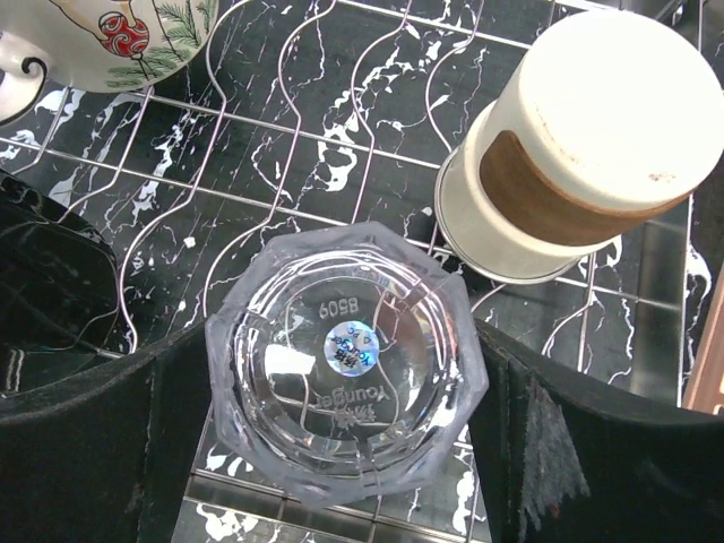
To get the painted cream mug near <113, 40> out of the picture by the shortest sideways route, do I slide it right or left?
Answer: left
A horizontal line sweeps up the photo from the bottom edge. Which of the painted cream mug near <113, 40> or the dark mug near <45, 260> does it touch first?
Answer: the dark mug
